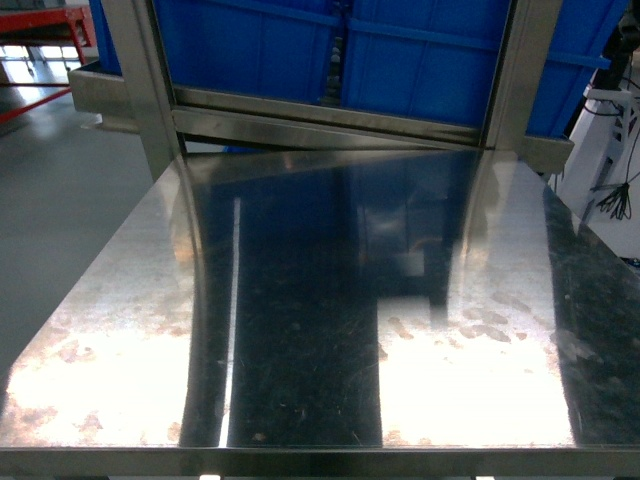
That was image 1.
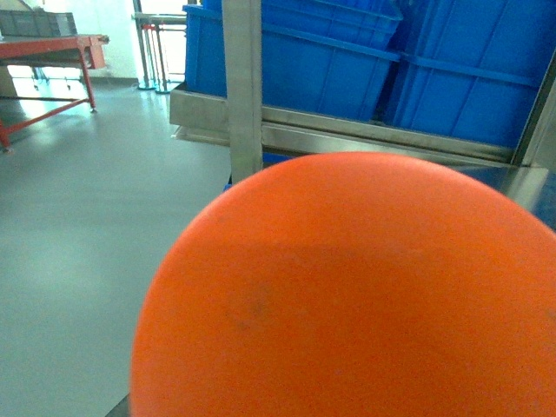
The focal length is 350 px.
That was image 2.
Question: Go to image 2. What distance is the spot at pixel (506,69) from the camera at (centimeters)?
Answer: 72.8cm.

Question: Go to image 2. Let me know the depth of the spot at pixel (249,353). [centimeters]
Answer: 6.0cm.

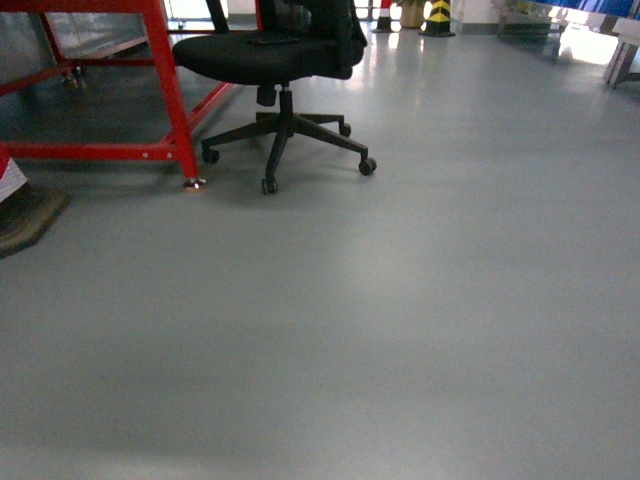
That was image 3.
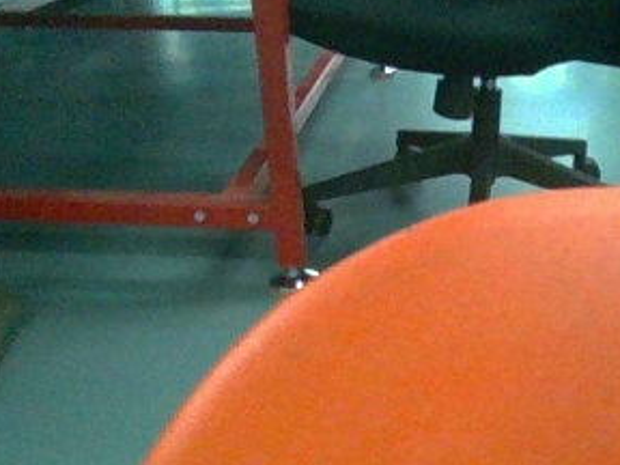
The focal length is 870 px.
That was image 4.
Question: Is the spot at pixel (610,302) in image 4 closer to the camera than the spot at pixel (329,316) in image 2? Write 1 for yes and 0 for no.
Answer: 0

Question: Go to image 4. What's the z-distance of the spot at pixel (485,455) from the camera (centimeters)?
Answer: 7.3cm.

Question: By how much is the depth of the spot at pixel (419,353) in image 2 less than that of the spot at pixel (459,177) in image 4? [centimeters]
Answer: 176.1cm.

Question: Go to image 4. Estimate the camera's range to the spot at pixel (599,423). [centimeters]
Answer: 7.2cm.

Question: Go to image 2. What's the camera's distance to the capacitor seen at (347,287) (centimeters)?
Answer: 6.2cm.

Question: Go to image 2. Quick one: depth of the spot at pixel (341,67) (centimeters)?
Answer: 77.5cm.

